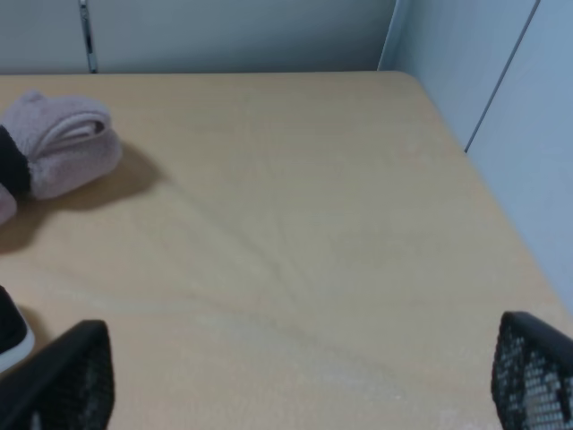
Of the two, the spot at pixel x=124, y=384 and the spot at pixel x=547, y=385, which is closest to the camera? spot at pixel x=547, y=385
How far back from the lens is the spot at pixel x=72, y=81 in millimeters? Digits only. 622
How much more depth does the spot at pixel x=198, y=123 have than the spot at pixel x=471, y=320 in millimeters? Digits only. 135
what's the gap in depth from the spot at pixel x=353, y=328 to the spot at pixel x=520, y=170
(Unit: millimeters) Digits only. 89
